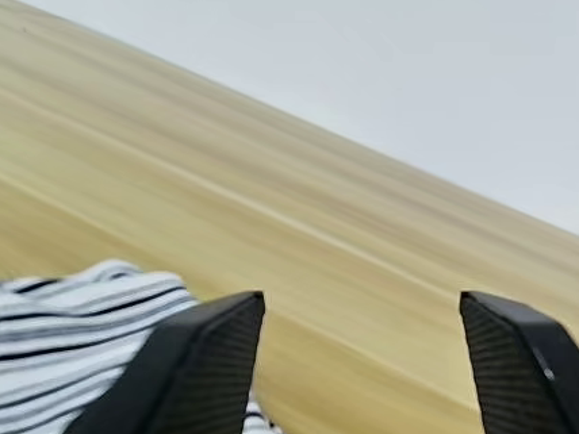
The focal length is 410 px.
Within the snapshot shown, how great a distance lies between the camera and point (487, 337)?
78 millimetres

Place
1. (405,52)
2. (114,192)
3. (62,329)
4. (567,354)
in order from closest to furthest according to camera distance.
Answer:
(567,354), (62,329), (114,192), (405,52)

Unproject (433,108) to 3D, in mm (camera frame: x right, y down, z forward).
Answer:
(189, -140, 546)

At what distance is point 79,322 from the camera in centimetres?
17.4

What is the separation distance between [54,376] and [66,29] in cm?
61.8

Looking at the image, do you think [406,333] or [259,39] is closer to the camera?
[406,333]

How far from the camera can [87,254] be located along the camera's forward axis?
0.245 m

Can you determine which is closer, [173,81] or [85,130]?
[85,130]

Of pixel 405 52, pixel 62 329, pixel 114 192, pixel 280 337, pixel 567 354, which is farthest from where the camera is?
pixel 405 52

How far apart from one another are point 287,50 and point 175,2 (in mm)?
161

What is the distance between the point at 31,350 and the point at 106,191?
177 millimetres

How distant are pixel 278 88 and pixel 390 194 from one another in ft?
0.761

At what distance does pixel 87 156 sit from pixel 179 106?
7.43 inches

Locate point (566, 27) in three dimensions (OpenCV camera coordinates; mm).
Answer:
(304, -207, 458)

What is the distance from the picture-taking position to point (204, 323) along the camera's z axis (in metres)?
0.071

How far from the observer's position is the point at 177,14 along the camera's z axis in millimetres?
601

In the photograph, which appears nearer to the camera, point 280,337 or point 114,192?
point 280,337

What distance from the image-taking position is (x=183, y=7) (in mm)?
595

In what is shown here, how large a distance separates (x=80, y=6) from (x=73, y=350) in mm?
627

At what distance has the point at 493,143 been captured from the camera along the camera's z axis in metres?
0.539

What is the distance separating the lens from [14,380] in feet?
0.472

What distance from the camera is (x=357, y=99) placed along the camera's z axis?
1.878ft

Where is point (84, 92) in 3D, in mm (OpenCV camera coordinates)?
(-210, -126, 466)
